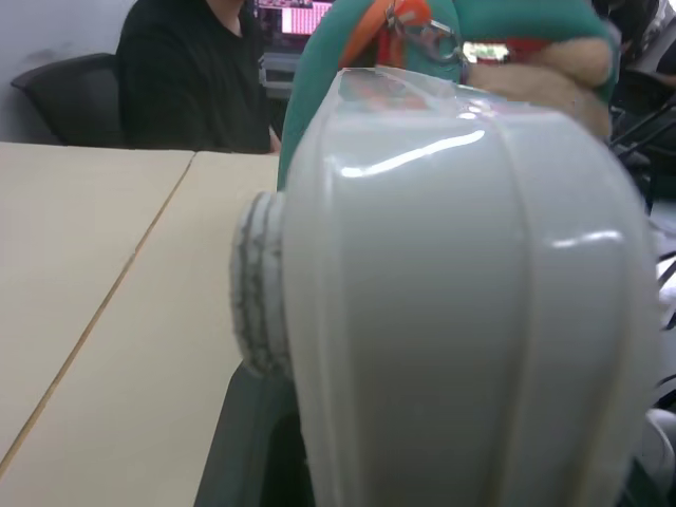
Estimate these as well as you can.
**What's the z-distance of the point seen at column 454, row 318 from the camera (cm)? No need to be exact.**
5cm.

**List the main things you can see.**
A glossy white object with a ridged round part, a pale tabletop, a person in a dark top, a black chair, a lit screen, a teal item with orange and tan parts, a metal clasp and dark cables.

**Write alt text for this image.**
A glossy white object with a ridged round part looms in front of a pale table, with a person in dark clothing behind it.

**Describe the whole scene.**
A large, glossy white object with rounded edges and a ridged round part on its left side fills much of the view. To its left is a pale tabletop with a brown seam, and behind the table a person in a dark top sits near a black chair. Something teal with orange and tan parts and a metal clasp is behind the white object, and dark cables are visible at the right.

